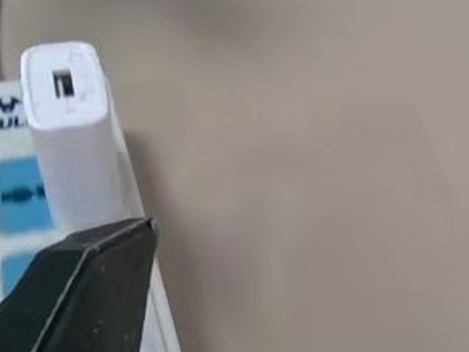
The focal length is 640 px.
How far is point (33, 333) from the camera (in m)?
0.063
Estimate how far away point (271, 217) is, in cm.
26.3
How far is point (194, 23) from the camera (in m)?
0.339
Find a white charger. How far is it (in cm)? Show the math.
Location: (65, 96)
Opposite edges: (34, 143), (111, 125)
Span in the image = sqrt((111 - 34)^2 + (143 - 125)^2) = 79 px
Real span ≈ 2.3 cm
Distance from the camera = focal length * real span / span in the image = 640 * 2.3 / 79 = 18.6 cm
